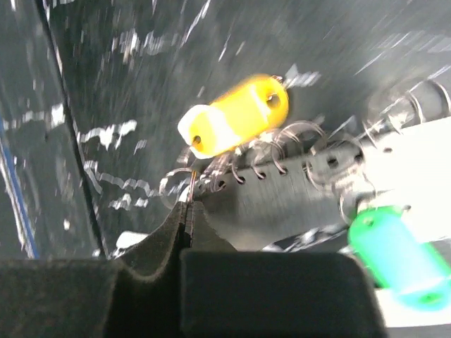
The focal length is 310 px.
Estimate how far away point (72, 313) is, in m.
0.030
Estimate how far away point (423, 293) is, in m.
0.116
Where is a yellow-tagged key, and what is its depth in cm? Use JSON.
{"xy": [221, 124], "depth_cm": 13.5}
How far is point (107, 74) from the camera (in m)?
0.169
